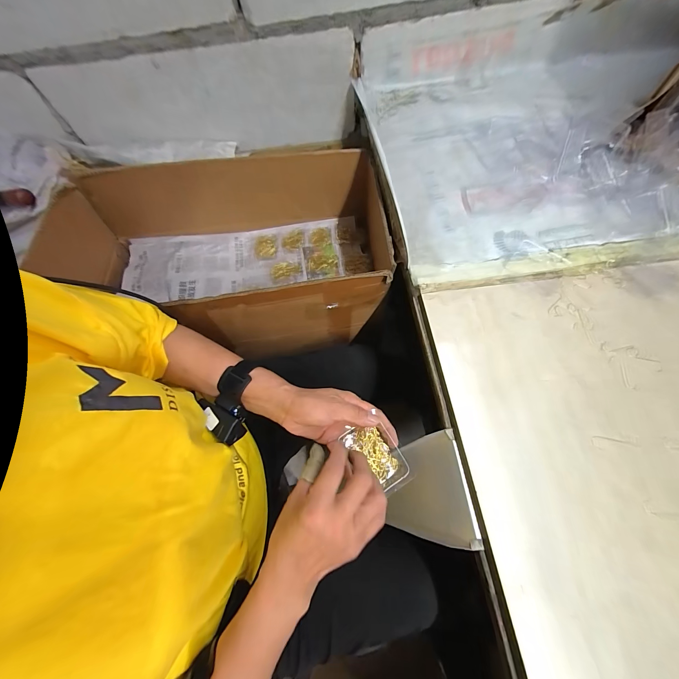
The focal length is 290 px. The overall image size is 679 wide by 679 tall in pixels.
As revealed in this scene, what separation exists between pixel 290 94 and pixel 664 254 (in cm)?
70.5

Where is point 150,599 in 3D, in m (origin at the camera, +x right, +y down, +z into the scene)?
(-0.127, 0.174, 0.194)

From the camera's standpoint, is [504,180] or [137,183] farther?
[137,183]

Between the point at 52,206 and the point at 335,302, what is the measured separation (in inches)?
21.30

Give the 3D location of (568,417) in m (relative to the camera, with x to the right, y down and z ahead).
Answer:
(0.260, 0.089, 0.330)

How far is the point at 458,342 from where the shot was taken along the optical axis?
380 mm

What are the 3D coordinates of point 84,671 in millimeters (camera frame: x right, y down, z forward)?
(-139, 181, 159)

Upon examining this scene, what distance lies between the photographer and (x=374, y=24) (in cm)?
52.3

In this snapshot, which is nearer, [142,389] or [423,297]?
[142,389]

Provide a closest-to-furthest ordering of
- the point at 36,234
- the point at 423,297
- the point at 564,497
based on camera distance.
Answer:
the point at 564,497 → the point at 423,297 → the point at 36,234

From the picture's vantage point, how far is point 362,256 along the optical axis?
2.226ft

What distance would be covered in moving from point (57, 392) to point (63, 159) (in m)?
0.615

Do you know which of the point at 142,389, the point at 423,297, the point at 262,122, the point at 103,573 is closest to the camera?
the point at 103,573

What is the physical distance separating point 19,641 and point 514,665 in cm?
36.2

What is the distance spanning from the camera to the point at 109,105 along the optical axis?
58.3 centimetres

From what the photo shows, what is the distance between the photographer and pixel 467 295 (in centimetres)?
40.5

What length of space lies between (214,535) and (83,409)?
16.1 cm

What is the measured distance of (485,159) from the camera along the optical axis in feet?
1.663

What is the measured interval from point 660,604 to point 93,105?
1.097 m

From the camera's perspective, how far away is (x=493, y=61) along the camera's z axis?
58.0cm

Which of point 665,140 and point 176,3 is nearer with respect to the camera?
point 665,140

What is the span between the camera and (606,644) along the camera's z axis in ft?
0.832

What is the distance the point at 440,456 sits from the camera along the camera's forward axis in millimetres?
355
